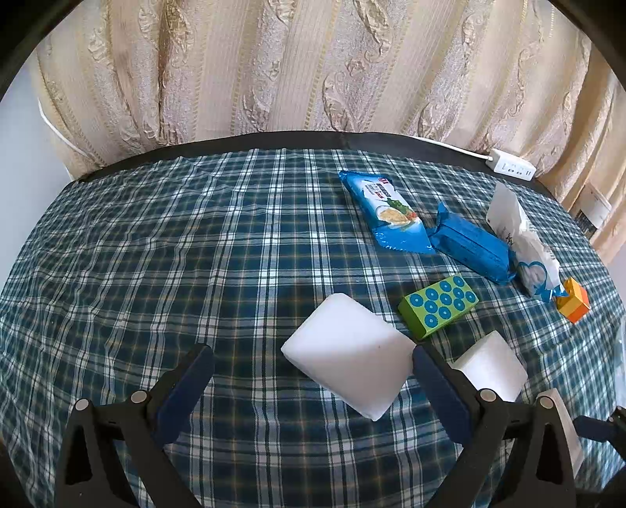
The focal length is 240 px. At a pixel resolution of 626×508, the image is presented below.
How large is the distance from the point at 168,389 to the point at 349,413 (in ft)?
0.303

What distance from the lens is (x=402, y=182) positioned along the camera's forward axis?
0.267 metres

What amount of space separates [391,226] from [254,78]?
0.940ft

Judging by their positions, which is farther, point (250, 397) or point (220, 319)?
point (220, 319)

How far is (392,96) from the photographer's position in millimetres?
293

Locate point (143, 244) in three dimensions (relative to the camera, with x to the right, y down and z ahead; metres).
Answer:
(-0.159, -0.028, 0.182)

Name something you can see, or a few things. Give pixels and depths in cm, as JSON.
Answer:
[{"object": "white foam block", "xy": [348, 351], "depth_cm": 11.2}]

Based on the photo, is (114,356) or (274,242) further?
(274,242)

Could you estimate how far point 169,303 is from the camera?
0.150m

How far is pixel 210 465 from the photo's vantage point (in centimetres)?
9.0

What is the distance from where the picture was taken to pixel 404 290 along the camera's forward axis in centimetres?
16.9

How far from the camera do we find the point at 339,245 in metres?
0.193

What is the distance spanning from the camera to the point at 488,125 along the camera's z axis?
315 millimetres

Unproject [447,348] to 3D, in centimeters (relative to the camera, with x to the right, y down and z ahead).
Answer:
(9.0, 5.0, 14.1)

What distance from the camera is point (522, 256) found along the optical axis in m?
0.169

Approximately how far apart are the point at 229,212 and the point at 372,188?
0.451 ft

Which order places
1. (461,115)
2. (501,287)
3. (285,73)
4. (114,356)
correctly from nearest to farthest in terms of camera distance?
(114,356) < (501,287) < (285,73) < (461,115)

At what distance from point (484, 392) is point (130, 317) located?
212mm
